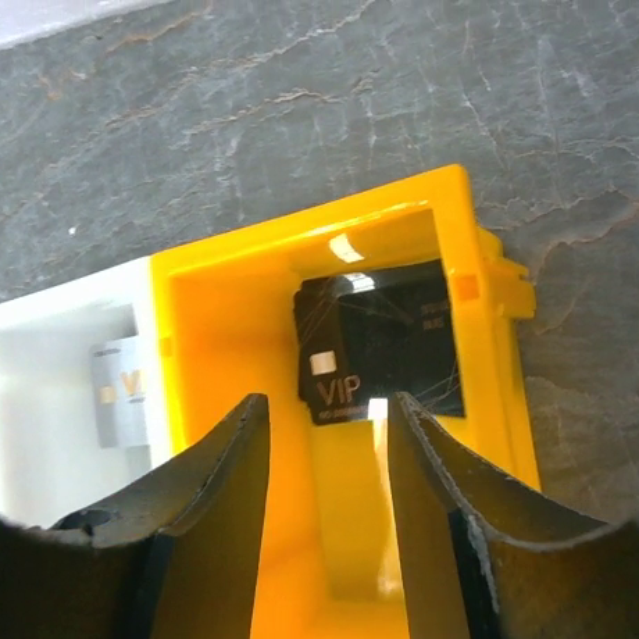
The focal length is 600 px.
required lateral move for the black VIP credit card at (374, 334): right
fingertips → the yellow bin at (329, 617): 5.8 inches
fingers to the black VIP credit card at (374, 334) forward along the tool axis: 3.0 inches
